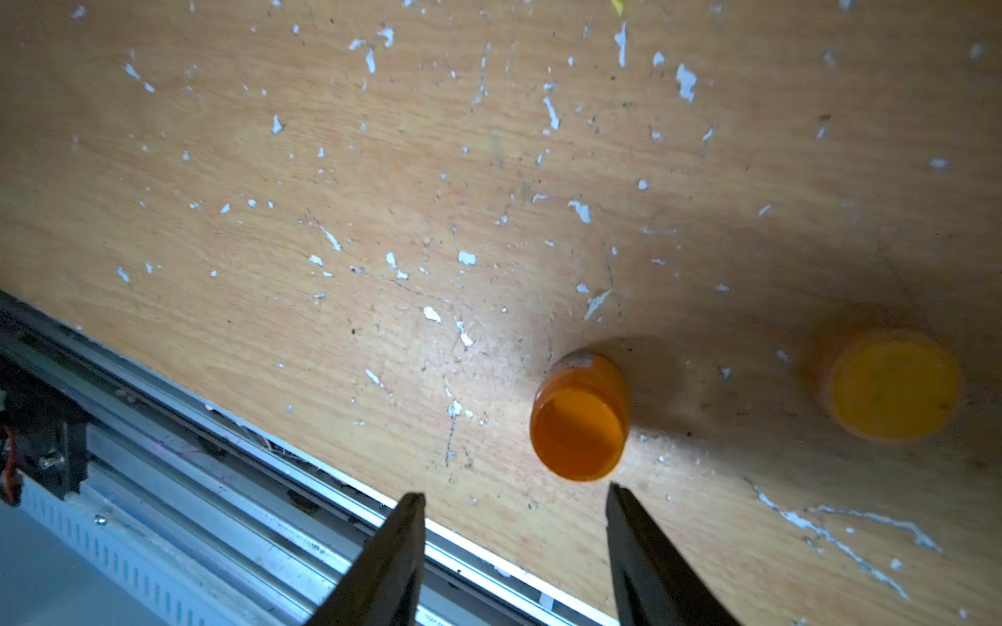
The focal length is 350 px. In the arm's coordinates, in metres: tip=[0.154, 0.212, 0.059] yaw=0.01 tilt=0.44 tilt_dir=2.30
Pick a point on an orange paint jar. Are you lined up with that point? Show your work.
Orange paint jar: pixel (578, 428)
Going straight down, the gripper lands at: (530, 462)
Gap right in the image ≈ 0.015 m
Gap up in the image ≈ 0.013 m
Image right, in the arm's axes = (cos(yaw), sin(yaw)) = (cos(0.01), sin(0.01)) = (1.000, 0.010)
Image up, in the arm's axes = (-sin(yaw), cos(yaw)) = (-0.010, 1.000)
Move = gap right × image right + gap up × image up = 0.015 × (1.000, 0.010) + 0.013 × (-0.010, 1.000) = (0.015, 0.013) m
Target = tip + move = (0.154, 0.212) + (0.015, 0.013) = (0.169, 0.225) m
Distance to move = √(0.015² + 0.013²) = 0.01985 m
Lined up (within 0.02 m)? 0.01985 < 0.02, so yes
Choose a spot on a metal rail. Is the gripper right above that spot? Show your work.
Metal rail: pixel (217, 460)
Going straight down, the gripper lands at: (530, 462)
Gap right in the image ≈ -0.220 m
Gap up in the image ≈ -0.060 m
Image right, in the arm's axes = (cos(yaw), sin(yaw)) = (cos(0.01), sin(0.01)) = (1.000, 0.010)
Image up, in the arm's axes = (-sin(yaw), cos(yaw)) = (-0.010, 1.000)
Move = gap right × image right + gap up × image up = -0.220 × (1.000, 0.010) + (-0.060) × (-0.010, 1.000) = (-0.219, -0.062) m
Target = tip + move = (0.154, 0.212) + (-0.219, -0.062) = (-0.065, 0.150) m
Distance to move = √((-0.219)² + (-0.062)²) = 0.228 m
Lined up (within 0.02 m)? 0.228 ≥ 0.02, so no
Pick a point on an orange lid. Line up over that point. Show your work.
Orange lid: pixel (890, 391)
Going straight down, the gripper lands at: (530, 462)
Gap right in the image ≈ 0.103 m
Gap up in the image ≈ 0.027 m
Image right, in the arm's axes = (cos(yaw), sin(yaw)) = (cos(0.01), sin(0.01)) = (1.000, 0.010)
Image up, in the arm's axes = (-sin(yaw), cos(yaw)) = (-0.010, 1.000)
Move = gap right × image right + gap up × image up = 0.103 × (1.000, 0.010) + 0.027 × (-0.010, 1.000) = (0.103, 0.028) m
Target = tip + move = (0.154, 0.212) + (0.103, 0.028) = (0.257, 0.240) m
Distance to move = √(0.103² + 0.028²) = 0.107 m
Lined up before the move (within 0.02 m)? 0.107 ≥ 0.02, so no
